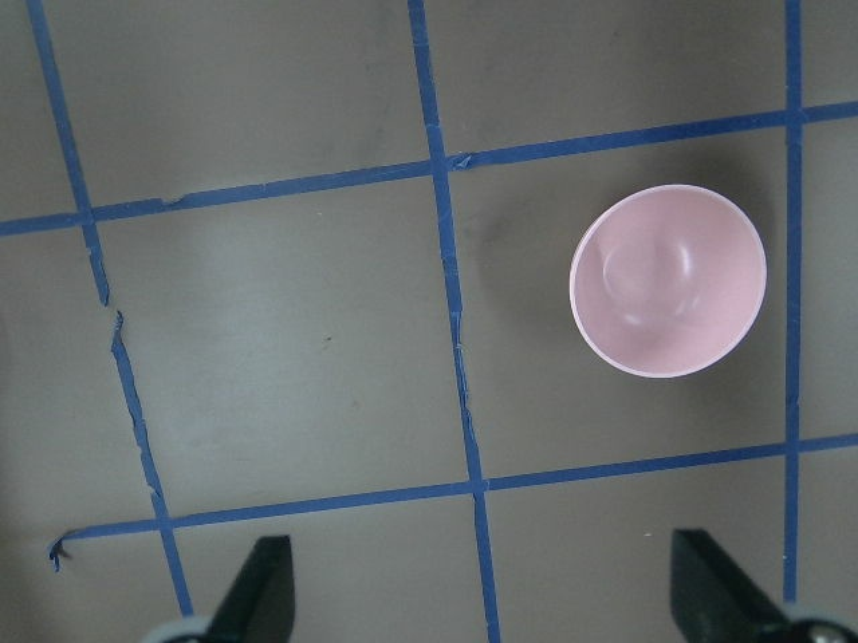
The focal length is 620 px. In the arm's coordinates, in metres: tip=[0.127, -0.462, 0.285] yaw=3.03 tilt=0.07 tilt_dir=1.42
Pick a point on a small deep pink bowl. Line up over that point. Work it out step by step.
Small deep pink bowl: at (668, 268)
Spot straight below the gripper: (452, 335)
Error right in the image ≈ 0.149 m
Error up in the image ≈ 0.045 m
Image right, in the arm's axes = (cos(yaw), sin(yaw)) = (cos(3.03), sin(3.03)) = (-0.994, 0.111)
Image up, in the arm's axes = (-sin(yaw), cos(yaw)) = (-0.111, -0.994)
Move = error right × image right + error up × image up = 0.149 × (-0.994, 0.111) + 0.045 × (-0.111, -0.994) = (-0.153, -0.028) m
New position = tip + move = (0.127, -0.462) + (-0.153, -0.028) = (-0.026, -0.490) m
Length of the move = √((-0.153)² + (-0.028)²) = 0.156 m
Lined up to begin with (within 0.02 m)? 0.156 ≥ 0.02, so no
